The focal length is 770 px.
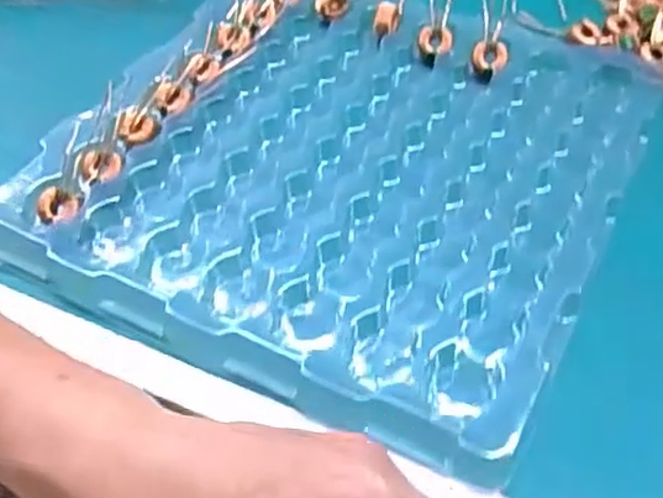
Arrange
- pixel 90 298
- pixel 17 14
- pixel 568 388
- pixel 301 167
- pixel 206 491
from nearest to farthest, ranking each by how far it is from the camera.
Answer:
pixel 206 491 < pixel 568 388 < pixel 90 298 < pixel 301 167 < pixel 17 14

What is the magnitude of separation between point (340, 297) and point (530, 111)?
0.586ft

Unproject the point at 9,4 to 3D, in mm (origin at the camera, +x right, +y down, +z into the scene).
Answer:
(-225, -171, 537)

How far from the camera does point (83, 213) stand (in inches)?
15.24

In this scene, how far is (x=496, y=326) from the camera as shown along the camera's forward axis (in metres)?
0.35

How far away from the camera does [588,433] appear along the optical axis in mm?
320

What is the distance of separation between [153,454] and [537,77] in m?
0.34

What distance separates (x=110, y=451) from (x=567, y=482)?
0.18 metres

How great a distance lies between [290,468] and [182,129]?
256 millimetres

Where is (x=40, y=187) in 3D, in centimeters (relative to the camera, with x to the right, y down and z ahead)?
(-14.9, -3.2, 39.3)

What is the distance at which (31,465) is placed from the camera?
0.23 metres

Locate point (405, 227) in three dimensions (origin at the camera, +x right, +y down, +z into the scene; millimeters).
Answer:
(36, -10, 372)

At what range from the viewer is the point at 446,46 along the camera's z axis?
0.48 metres

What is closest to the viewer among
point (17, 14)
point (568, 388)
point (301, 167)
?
point (568, 388)

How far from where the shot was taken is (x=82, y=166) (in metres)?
0.40

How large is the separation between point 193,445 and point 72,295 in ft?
0.53

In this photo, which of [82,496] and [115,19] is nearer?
[82,496]

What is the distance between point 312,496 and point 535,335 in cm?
15.7

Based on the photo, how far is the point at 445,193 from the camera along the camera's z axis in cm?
38.8

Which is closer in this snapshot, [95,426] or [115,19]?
[95,426]

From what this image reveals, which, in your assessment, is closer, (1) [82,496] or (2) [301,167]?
(1) [82,496]

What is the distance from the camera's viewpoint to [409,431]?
1.009ft

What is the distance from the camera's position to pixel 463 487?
0.984ft
